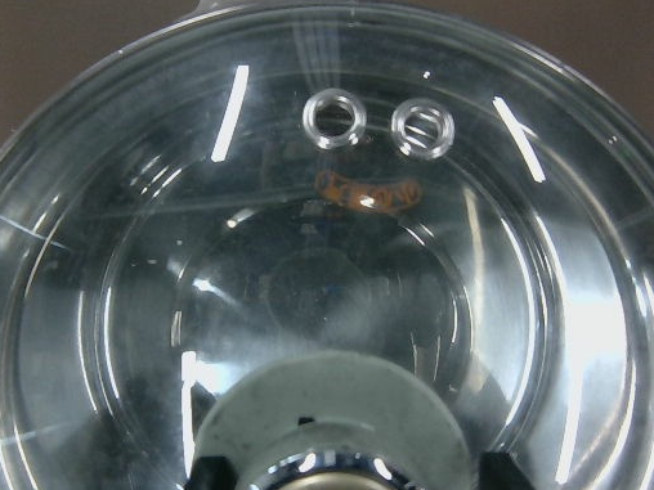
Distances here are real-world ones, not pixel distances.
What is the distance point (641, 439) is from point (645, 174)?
0.281 ft

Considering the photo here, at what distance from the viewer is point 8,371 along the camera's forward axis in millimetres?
184

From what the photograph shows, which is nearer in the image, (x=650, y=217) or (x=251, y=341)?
(x=650, y=217)

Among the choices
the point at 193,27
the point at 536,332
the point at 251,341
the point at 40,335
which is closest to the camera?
the point at 193,27

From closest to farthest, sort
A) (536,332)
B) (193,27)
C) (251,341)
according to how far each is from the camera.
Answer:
(193,27)
(536,332)
(251,341)

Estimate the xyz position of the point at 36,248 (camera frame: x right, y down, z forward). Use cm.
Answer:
(-8.9, 0.1, 18.1)

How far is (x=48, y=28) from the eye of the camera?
28.6 cm

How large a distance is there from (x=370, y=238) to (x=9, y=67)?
0.194 m

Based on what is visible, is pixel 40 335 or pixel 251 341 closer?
pixel 40 335

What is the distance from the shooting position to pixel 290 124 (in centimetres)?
20.7

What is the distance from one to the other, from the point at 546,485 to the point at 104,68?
208 millimetres

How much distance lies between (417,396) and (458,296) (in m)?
0.129

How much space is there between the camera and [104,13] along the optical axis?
28.5cm

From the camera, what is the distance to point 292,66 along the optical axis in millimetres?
182

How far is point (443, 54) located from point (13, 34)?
0.726 ft

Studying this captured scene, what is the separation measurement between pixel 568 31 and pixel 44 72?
25.4cm

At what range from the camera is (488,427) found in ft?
0.830

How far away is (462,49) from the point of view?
0.171 m

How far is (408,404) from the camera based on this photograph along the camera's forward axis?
5.40 inches

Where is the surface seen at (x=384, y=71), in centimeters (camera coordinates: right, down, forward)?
(1.7, -5.3, 18.2)

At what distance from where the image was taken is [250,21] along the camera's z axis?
0.553ft

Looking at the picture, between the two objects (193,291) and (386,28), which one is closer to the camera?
(386,28)

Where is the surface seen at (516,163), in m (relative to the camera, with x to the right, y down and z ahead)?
(0.061, -0.026, 0.194)
